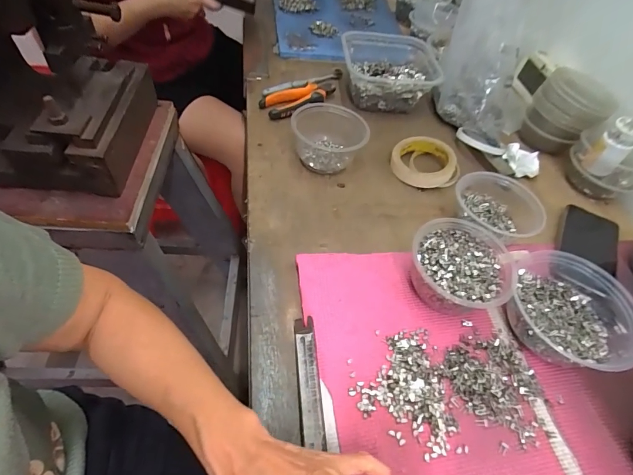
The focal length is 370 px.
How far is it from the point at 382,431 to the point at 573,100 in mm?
610

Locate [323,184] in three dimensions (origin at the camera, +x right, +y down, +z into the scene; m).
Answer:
(0.010, -0.079, 0.549)

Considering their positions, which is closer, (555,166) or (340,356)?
(340,356)

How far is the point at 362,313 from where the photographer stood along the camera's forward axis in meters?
0.41

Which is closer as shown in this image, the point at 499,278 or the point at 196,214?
the point at 499,278

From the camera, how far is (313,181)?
55.2 cm

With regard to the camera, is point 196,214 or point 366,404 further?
point 196,214

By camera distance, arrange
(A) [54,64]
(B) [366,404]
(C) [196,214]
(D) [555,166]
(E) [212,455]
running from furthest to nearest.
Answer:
(C) [196,214] → (D) [555,166] → (A) [54,64] → (B) [366,404] → (E) [212,455]

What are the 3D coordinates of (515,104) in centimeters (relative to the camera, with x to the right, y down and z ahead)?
(39.0, -25.9, 71.4)

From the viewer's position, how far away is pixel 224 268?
1204mm

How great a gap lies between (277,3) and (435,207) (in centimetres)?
67.2

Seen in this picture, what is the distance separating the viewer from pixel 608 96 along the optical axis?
0.64 meters

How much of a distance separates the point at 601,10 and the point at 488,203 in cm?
57.2

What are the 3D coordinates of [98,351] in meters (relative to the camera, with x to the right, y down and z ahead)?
(-0.196, 0.102, 0.328)

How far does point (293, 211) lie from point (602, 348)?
39.1cm

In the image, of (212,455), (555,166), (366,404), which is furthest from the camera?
(555,166)

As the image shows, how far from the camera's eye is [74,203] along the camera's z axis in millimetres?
511

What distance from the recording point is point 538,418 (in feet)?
1.20

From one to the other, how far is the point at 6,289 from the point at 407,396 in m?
0.34

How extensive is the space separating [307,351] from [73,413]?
0.28 m

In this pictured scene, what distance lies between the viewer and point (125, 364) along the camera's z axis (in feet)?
1.05

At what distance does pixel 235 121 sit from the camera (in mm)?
772

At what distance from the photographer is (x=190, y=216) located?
916mm
